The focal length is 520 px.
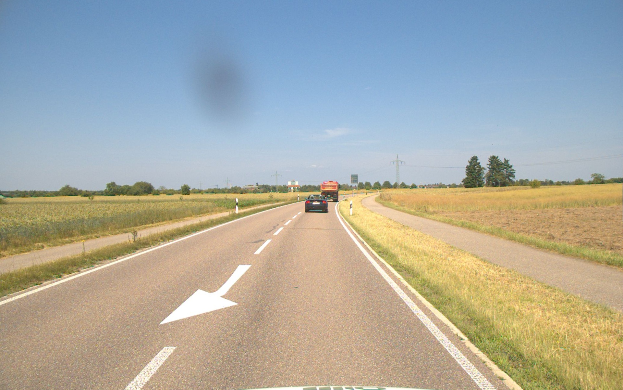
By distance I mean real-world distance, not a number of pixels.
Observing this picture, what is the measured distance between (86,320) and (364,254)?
805 centimetres

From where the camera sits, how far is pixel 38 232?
2198 cm

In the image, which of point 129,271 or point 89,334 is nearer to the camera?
point 89,334

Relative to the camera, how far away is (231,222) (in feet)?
86.4

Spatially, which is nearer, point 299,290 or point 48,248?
point 299,290

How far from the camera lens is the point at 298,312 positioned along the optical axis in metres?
6.76

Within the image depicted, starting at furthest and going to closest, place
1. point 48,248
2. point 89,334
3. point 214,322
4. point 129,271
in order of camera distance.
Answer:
point 48,248, point 129,271, point 214,322, point 89,334

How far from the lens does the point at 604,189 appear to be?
199ft

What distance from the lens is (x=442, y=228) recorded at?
2601cm

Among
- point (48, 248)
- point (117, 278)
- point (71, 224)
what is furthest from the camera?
point (71, 224)

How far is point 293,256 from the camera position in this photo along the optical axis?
1245cm

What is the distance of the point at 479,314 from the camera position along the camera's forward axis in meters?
6.62

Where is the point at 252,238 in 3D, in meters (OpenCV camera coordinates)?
(-2.13, 1.46, 17.35)

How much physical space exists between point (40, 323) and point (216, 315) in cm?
199

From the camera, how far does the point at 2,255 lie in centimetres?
1752

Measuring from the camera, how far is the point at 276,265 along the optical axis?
36.2 feet

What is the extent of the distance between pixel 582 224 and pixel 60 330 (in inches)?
1090

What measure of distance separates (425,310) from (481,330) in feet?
3.81

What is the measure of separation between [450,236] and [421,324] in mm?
16152

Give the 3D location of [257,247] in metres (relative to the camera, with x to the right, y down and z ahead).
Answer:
(-1.62, 1.46, 14.50)

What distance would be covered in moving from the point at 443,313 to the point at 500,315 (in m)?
0.75

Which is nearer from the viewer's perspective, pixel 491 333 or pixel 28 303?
pixel 491 333

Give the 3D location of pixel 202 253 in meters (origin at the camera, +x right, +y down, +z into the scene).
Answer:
(-2.83, 1.46, 13.01)
